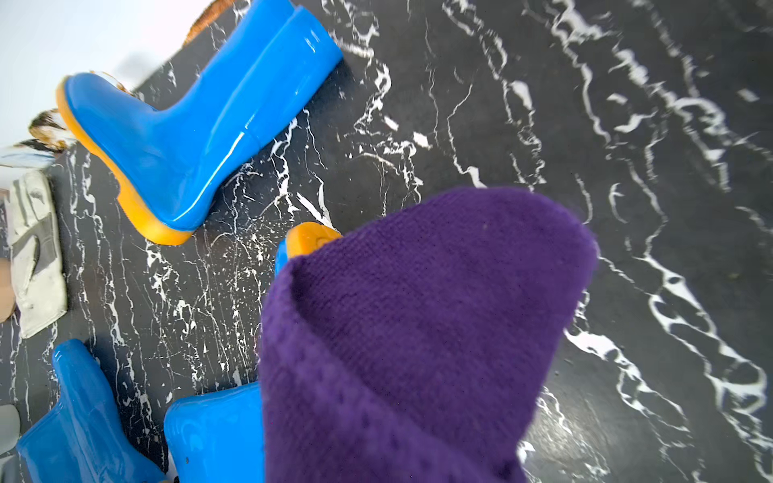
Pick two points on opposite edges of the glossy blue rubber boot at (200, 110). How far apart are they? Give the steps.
Actual size: about 26.7 cm
Endpoints: (111, 169), (324, 29)
Size in pixels = sqrt((324 - 111)^2 + (169 - 29)^2) = 255 px
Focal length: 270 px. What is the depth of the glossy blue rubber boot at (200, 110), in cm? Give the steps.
Depth = focal length * actual size / size in pixels = 270 * 26.7 / 255 = 28.3 cm
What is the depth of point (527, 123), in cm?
22.0
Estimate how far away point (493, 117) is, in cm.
22.9
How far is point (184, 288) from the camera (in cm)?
33.8
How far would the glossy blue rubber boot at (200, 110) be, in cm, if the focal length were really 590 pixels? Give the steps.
Depth = focal length * actual size / size in pixels = 590 * 26.7 / 255 = 61.8 cm
